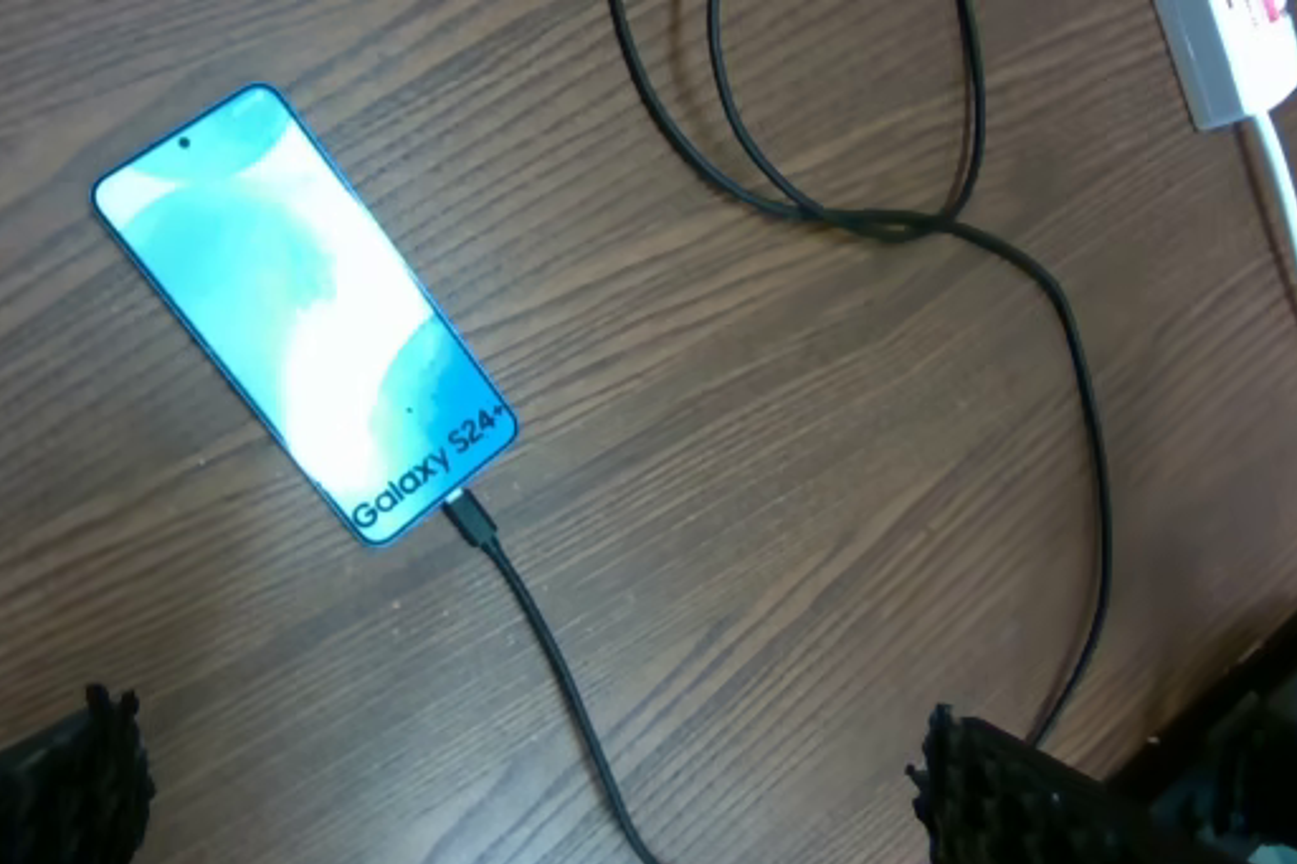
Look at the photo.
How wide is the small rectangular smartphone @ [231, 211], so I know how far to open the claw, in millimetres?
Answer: 75
